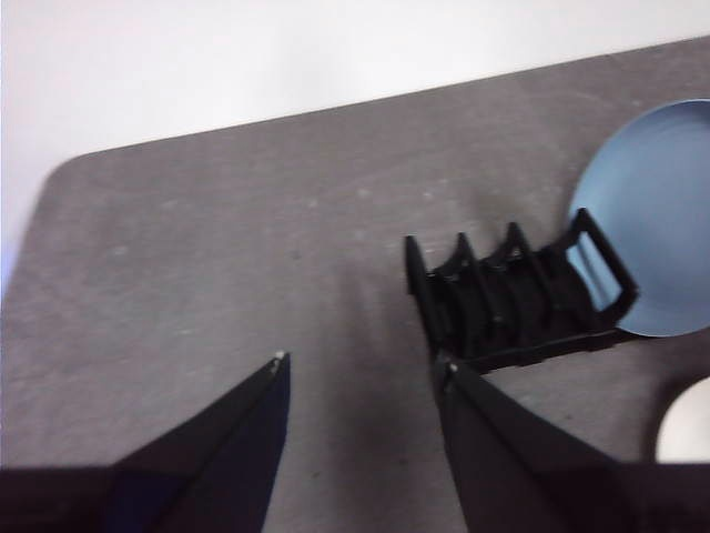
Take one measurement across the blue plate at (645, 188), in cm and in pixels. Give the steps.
Actual span ≈ 19.8 cm
Opposite edges: (640, 118), (640, 333)
Span in pixels = 333 - 118 = 215 px
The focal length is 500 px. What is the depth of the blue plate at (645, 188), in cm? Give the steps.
Depth = focal length · actual span / span in pixels = 500 · 19.8 / 215 = 46.0 cm
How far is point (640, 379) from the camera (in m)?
0.46
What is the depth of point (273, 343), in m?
0.52
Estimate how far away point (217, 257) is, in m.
0.60
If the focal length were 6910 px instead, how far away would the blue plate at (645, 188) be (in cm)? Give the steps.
Depth = focal length · actual span / span in pixels = 6910 · 19.8 / 215 = 636.4 cm
